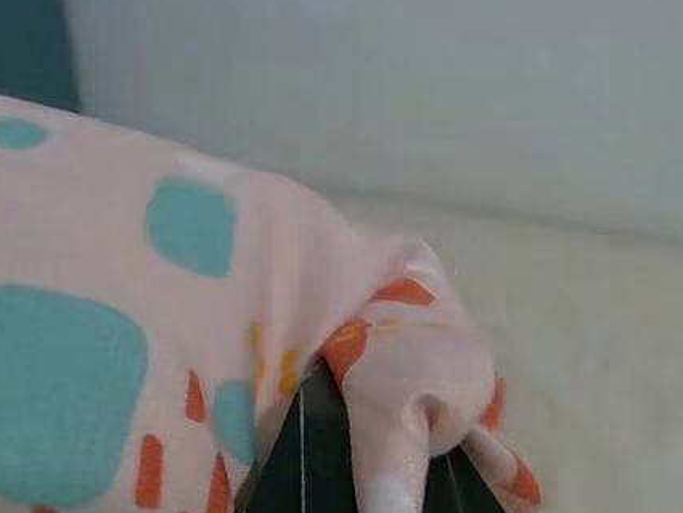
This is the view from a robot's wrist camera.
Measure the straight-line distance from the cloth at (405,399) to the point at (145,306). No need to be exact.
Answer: ~4 centimeters.
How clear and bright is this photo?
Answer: It is rather dim and soft, with slightly blurry detail.
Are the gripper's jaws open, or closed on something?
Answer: Closed on the fabric
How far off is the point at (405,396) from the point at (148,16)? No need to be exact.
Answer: ~87 centimeters.
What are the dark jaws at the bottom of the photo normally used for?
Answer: They are used for gripping and holding things.
